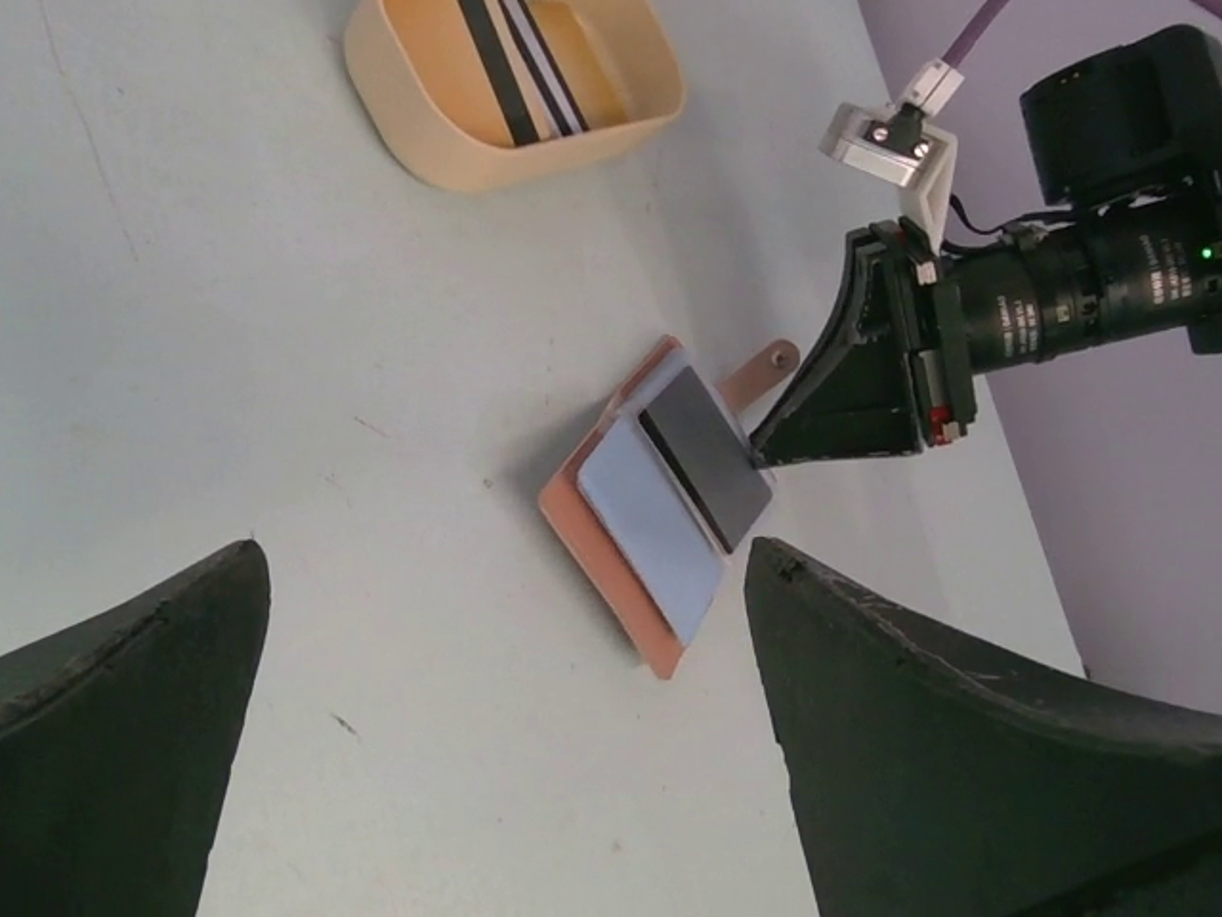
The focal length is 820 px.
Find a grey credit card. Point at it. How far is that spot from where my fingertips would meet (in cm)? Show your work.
Where the fingertips would meet: pixel (505, 559), depth ≈ 14.9 cm
Grey credit card: pixel (692, 434), depth ≈ 41.0 cm
Ahead = object depth - fingertip depth = 41.0 - 14.9 = 26.1 cm
Right of the fingertips ≈ 9.0 cm
Down from the fingertips ≈ -3.1 cm
Total distance = √(ahead² + right² + down²) = √(26.1² + 9.0² + (-3.1)²) = 27.8 cm
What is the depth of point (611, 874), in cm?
33.7
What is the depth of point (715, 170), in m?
0.523
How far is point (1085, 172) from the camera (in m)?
0.344
